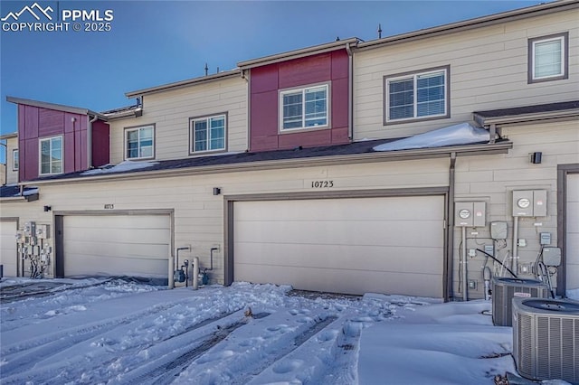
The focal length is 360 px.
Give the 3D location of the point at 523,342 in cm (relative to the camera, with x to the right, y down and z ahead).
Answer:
(197, 126, 301)

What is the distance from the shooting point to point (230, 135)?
9820 millimetres

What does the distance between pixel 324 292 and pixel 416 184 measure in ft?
9.55

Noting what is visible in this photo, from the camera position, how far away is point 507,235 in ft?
19.6

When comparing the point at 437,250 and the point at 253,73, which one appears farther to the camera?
the point at 253,73

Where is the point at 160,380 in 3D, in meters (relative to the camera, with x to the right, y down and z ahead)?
(-1.27, 1.85, 3.51)

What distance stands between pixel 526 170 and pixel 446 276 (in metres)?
2.22

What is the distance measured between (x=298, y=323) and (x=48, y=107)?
12274 mm

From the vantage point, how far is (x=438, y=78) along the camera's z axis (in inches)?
302

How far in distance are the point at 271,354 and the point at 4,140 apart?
1715cm

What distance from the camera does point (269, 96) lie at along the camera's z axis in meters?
9.29

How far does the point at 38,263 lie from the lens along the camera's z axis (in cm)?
1133

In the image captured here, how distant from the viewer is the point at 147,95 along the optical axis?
36.4 feet

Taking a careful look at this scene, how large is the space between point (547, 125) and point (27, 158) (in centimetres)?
1546

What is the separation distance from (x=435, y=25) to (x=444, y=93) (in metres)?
1.45

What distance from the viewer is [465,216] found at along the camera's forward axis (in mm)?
6168

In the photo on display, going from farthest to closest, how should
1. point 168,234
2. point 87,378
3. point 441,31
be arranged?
point 168,234
point 441,31
point 87,378

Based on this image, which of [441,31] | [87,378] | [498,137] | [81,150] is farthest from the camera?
[81,150]

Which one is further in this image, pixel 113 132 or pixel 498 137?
pixel 113 132

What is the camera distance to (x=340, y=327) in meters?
4.95

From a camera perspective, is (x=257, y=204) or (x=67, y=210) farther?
(x=67, y=210)

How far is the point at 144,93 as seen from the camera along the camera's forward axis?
11.0 metres

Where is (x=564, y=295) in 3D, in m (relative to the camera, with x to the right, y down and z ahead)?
(4.34, 1.63, 5.62)
